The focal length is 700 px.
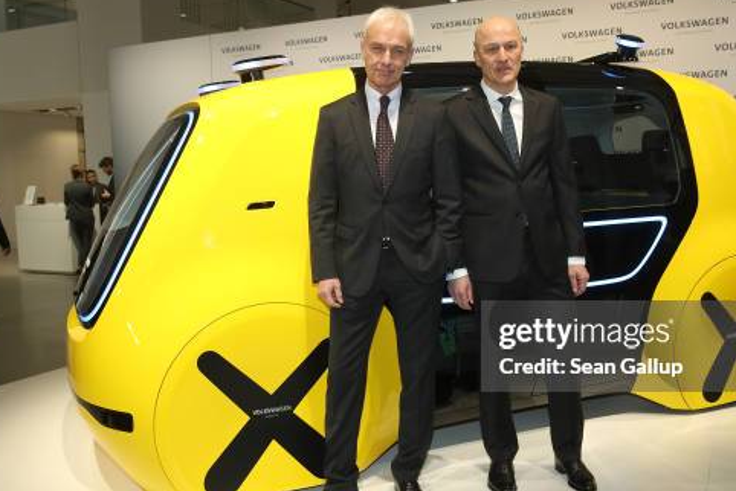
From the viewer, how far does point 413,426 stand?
7.63 ft

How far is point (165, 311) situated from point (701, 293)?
2.16 meters

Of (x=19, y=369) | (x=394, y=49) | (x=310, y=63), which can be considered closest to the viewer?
(x=394, y=49)

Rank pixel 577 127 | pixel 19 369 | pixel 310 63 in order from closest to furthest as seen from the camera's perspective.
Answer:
pixel 577 127
pixel 19 369
pixel 310 63

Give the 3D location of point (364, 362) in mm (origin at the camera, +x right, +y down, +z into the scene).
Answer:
(-12, 384, 2295)

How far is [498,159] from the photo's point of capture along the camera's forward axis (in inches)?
88.5

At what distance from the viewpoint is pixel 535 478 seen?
2521 millimetres

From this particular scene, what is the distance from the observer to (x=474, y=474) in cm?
258

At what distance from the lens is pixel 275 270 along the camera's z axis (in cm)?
237

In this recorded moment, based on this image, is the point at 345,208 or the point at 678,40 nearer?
the point at 345,208

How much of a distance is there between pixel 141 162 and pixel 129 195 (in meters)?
0.14

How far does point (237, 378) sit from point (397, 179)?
842 mm

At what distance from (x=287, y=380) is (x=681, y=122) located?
2.02m

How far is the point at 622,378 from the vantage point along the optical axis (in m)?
2.90

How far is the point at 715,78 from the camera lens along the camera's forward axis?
4772 mm

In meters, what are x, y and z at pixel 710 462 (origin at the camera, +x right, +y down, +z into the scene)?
(1.28, 0.81, 2.54)

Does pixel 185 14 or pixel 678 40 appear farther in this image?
pixel 185 14

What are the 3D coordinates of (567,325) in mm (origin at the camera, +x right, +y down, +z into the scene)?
(699, 281, 2417)

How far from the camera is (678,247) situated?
2.90 metres

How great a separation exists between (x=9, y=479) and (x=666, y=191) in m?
2.91

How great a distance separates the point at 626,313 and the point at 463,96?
1.20m

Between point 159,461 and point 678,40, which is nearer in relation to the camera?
point 159,461

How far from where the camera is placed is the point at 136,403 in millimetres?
2230
